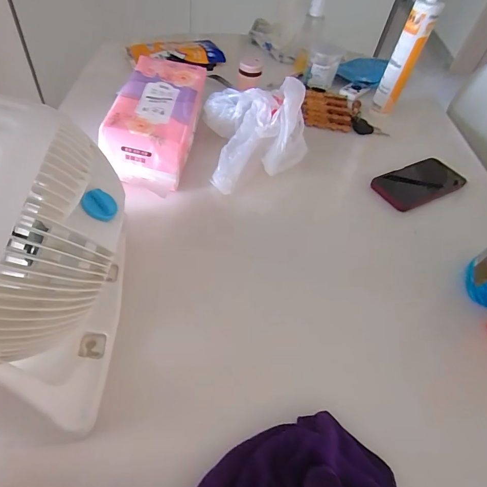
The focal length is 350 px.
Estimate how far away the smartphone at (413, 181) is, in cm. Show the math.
Edge pixels: (370, 187), (466, 181)
Real span parallel to the image plane ≈ 16.8 cm
Apparent span = √((466 − 370)² + (187 − 181)²) = 96 px
Distance = focal length × real span / apparent span = 350 × 16.8 / 96 = 61.2 cm
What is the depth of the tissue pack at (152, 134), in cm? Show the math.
Edge pixels: (170, 61), (127, 183)
Real span parallel to the image plane ≈ 22.4 cm
Apparent span = √((170 − 127)² + (183 − 61)²) = 129 px
Distance = focal length × real span / apparent span = 350 × 22.4 / 129 = 60.8 cm
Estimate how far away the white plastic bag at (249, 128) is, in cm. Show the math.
Edge pixels: (228, 88), (228, 194)
Real span parallel to the image plane ≈ 18.0 cm
Apparent span = 194 − 88 = 106 px
Distance = focal length × real span / apparent span = 350 × 18.0 / 106 = 59.4 cm
